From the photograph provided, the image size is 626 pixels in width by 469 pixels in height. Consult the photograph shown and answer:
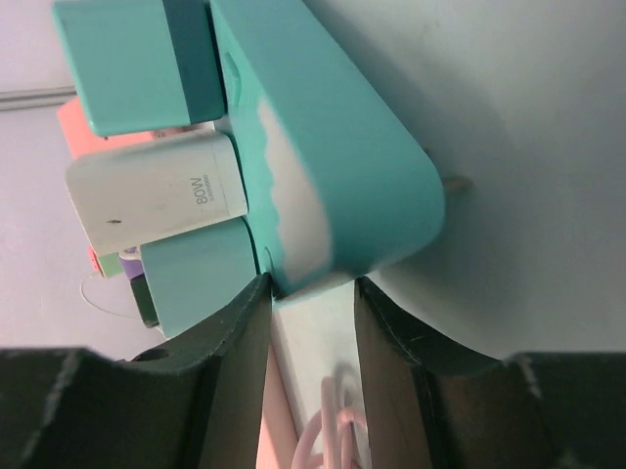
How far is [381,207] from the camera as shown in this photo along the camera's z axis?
0.298 feet

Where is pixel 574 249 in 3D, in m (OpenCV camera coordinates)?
(0.068, 0.006, 0.099)

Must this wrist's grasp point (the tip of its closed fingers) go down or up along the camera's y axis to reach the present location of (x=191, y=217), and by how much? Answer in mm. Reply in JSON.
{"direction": "up", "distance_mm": 20}

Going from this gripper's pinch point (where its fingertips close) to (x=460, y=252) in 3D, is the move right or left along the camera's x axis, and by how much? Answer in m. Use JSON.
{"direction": "right", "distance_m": 0.050}

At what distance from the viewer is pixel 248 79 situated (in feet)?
0.363

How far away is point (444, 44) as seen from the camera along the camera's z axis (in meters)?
0.113

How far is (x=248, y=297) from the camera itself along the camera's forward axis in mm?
112

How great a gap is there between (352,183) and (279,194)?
0.102 ft

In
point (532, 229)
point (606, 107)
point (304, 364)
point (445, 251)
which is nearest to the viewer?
point (606, 107)

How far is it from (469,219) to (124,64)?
0.387ft

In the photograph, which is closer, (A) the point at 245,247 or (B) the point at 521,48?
(B) the point at 521,48

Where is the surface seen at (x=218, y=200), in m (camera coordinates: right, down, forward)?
(-0.038, -0.010, 0.152)

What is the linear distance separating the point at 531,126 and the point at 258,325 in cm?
9.0

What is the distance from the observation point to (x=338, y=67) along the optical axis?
111mm

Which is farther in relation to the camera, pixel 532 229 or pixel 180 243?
pixel 180 243

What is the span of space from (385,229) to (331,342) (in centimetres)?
14.4

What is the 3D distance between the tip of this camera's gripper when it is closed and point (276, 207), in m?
0.038

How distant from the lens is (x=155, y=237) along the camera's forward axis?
5.90 inches

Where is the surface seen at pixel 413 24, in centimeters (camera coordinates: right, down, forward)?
(3.1, -6.3, 12.0)

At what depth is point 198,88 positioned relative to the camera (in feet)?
0.428

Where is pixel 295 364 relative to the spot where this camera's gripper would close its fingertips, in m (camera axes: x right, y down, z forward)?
(-0.012, 0.082, 0.120)

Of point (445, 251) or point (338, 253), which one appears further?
point (445, 251)

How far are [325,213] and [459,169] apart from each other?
55mm

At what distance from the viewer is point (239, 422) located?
81 millimetres

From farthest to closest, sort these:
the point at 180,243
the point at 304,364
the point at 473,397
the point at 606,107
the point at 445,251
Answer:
the point at 304,364 > the point at 180,243 > the point at 445,251 > the point at 606,107 > the point at 473,397

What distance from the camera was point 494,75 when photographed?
10.3 centimetres

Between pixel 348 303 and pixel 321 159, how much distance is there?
4.64 inches
